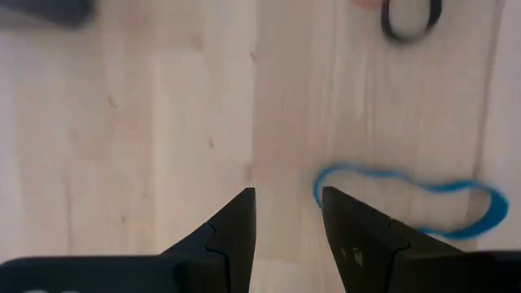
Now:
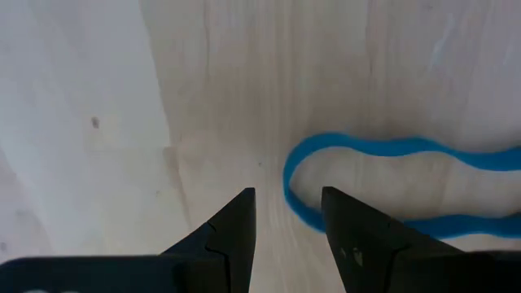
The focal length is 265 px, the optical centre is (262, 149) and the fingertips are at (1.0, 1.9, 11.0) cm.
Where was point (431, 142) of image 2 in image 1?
[402, 174]
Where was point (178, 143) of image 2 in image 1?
[254, 162]
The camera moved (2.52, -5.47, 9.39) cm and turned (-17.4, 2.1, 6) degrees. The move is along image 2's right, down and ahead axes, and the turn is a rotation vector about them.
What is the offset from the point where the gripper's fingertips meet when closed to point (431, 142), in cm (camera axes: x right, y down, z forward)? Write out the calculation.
Same point in image 1: (402, 174)
Lens distortion: small
With the camera's turn undone = (402, 174) rotated by (17.4, -2.1, -6) degrees = (391, 78)
Disparity in y = 78 − 142 = -64 px
Pixels from centre = 78 − 149 = -71 px
Depth = (focal length × move down − pixels from centre × move ahead) / disparity = (265 × (-5.47) − (-71) × 9.39) / (-64) = (-1449.55 − (-666.69)) / (-64) = -782.86 / (-64) = 12.2 cm
Right of the camera = (x − centre x) × depth / focal length = (431 − 262) × 12.2 / 265 = 7.8 cm
Down from the camera = (y − centre y) × depth / focal length = (142 − 149) × 12.2 / 265 = -0.3 cm
From the fingertips = (right, down, depth) − fingertips = (7.8, -0.3, 12.2) − (1.0, 1.9, 11.0) = (6.8, -2.2, 1.2) cm
Is that point where the fingertips would close? no
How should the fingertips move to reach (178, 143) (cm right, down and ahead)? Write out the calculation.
Same point in image 1: (254, 162)
Lens distortion: small
With the camera's turn undone = (254, 162) rotated by (17.4, -2.1, -6) degrees = (241, 81)
Disparity in x = 241 − 178 = 63 px
Pixels from centre = 241 − 262 = -21 px
Depth = (focal length × move right − pixels from centre × move ahead) / disparity = (265 × 2.52 − (-21) × 9.39) / 63 = (667.8 − (-197.19)) / 63 = 864.99 / 63 = 13.7 cm
Right of the camera = (x − centre x) × depth / focal length = (178 − 262) × 13.7 / 265 = -4.3 cm
Down from the camera = (y − centre y) × depth / focal length = (143 − 149) × 13.7 / 265 = -0.3 cm
From the fingertips = (right, down, depth) − fingertips = (-4.3, -0.3, 13.7) − (1.0, 1.9, 11.0) = (-5.3, -2.2, 2.7) cm
Is that point where the fingertips would close? no
